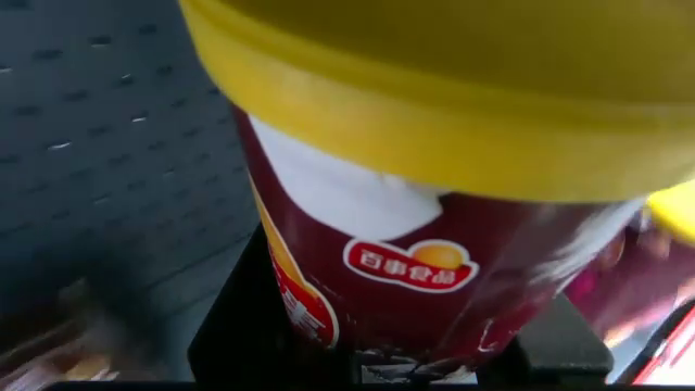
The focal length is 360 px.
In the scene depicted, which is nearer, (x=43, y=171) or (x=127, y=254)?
(x=43, y=171)

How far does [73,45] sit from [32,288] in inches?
6.94

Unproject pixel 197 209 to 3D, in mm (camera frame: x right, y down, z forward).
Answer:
(-126, 6, 300)

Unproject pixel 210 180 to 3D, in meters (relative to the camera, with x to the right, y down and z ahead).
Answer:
(-0.111, -0.016, 0.291)

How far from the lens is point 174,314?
0.357 metres

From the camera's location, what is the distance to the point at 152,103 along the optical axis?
0.229 metres

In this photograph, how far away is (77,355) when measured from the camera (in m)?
0.206

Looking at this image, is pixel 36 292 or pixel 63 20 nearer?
pixel 63 20

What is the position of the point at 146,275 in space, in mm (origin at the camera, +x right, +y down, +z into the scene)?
(-173, 63, 310)

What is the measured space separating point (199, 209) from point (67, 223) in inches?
3.45

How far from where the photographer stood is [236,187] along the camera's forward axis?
312 mm

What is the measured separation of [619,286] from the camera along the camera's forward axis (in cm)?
22.1

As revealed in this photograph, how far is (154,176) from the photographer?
260 millimetres

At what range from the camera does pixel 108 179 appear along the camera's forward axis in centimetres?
24.2

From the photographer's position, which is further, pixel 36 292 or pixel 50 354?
pixel 36 292

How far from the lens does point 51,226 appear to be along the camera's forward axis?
23.8 cm

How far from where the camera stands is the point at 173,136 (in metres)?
0.250

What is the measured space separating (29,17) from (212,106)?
0.101 metres

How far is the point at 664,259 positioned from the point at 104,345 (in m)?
0.338

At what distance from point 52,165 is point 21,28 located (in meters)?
0.078

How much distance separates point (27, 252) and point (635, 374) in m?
0.498
